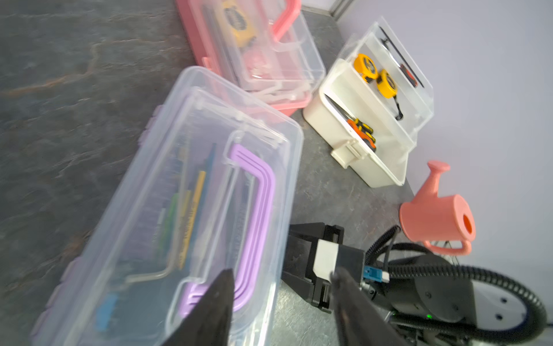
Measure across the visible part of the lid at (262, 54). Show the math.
Real span ≈ 15.8 cm
Edges: (207, 54), (318, 54)
Span in pixels = 318 - 207 = 111 px
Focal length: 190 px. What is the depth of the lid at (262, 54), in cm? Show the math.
Depth = focal length · real span / span in pixels = 190 · 15.8 / 111 = 27.0 cm
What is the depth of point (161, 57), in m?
0.300
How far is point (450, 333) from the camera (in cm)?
20.3
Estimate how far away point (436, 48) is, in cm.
50.3
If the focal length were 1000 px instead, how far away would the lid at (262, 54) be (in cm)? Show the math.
Depth = focal length · real span / span in pixels = 1000 · 15.8 / 111 = 142.3 cm
